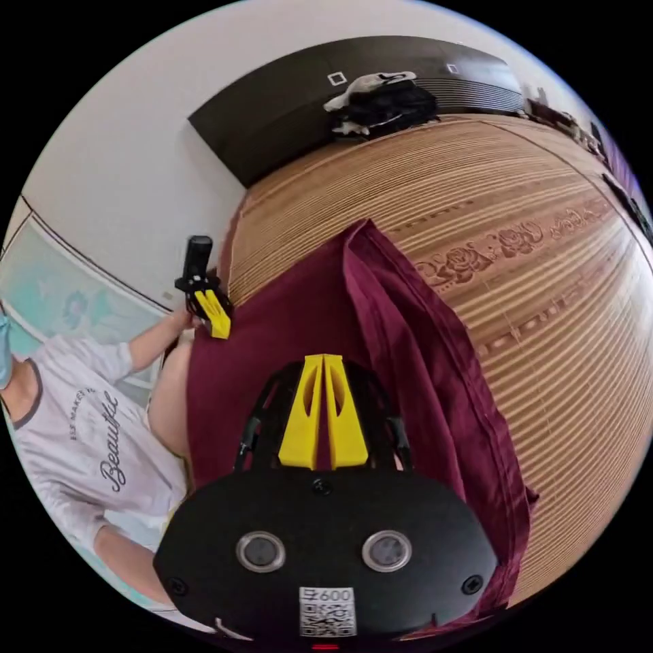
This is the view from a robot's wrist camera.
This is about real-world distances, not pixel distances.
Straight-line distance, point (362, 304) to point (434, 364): 86 millimetres.
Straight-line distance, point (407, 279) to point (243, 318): 226 millimetres.
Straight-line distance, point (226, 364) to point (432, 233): 317 millimetres.
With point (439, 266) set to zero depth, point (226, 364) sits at 74 millimetres.
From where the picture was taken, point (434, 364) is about 136 millimetres away.
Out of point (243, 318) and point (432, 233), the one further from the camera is point (243, 318).
